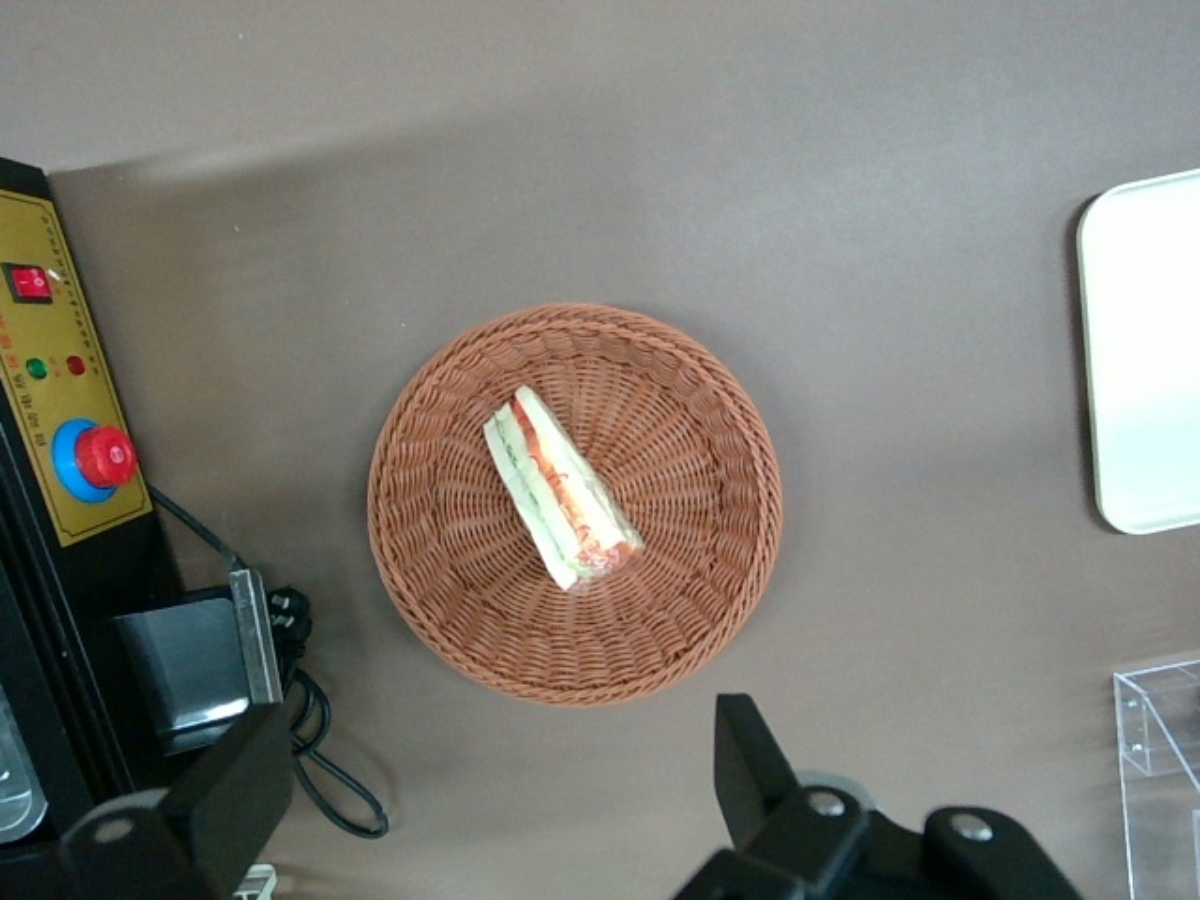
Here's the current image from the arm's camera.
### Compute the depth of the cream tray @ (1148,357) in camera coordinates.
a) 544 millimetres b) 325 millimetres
a)

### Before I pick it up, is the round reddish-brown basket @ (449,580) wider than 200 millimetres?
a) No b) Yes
b)

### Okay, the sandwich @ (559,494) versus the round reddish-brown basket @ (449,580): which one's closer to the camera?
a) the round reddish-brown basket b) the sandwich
b)

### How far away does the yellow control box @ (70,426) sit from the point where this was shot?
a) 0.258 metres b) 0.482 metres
b)

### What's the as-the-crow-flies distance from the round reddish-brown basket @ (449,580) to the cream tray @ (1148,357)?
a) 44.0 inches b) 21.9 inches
b)

